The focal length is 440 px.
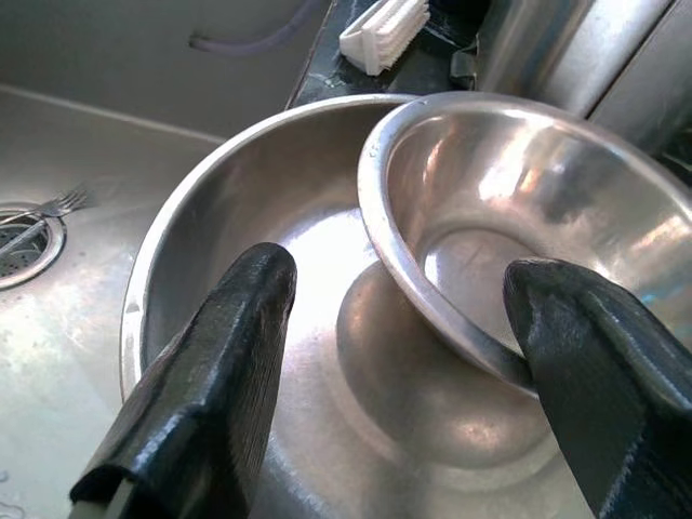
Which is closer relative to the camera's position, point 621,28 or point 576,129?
point 576,129

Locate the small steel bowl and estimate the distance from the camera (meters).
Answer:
(519, 239), 0.161 meters

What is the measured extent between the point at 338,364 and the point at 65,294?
0.345 m

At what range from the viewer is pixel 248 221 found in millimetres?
142

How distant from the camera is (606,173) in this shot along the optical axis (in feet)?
0.488

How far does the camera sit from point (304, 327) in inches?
5.53

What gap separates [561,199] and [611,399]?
110 mm

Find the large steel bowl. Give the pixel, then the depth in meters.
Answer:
(311, 283), 0.150 meters

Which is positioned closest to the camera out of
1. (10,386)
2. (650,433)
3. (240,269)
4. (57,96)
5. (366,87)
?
(650,433)

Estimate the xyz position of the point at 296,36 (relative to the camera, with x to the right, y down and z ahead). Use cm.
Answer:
(-4.5, -20.6, 40.3)

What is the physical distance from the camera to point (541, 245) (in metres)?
0.159

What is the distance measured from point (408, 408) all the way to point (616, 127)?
0.180 m

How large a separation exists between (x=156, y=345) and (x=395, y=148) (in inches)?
3.36

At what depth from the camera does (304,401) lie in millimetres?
127

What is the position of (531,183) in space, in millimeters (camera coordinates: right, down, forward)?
(71, -26, 160)

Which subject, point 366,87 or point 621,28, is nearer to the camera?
point 621,28

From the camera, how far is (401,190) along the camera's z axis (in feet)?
0.467

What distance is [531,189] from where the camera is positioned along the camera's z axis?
160 millimetres

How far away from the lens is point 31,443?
0.305 metres
